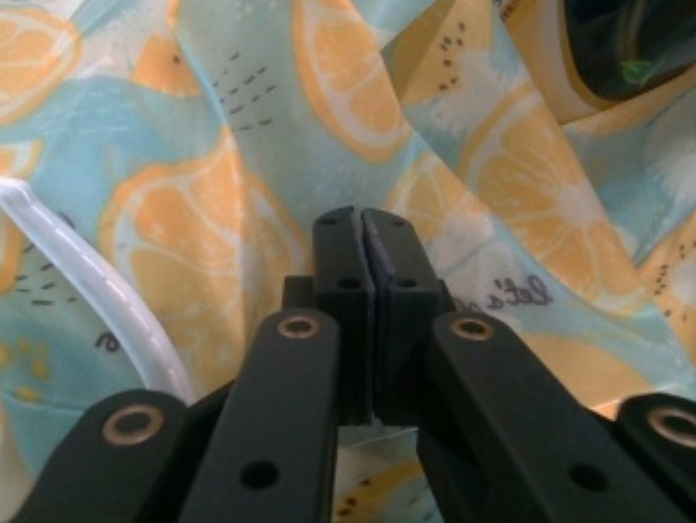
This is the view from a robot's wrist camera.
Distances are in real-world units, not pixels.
Between pixel 528,510 and pixel 479,320, what's the distance?
3.4 centimetres
Less than 3 centimetres from the camera: is that where pixel 313,389 is? (yes/no)
no
Which lies at a shorter distance from the camera: pixel 479,320 or pixel 227,487?
pixel 227,487
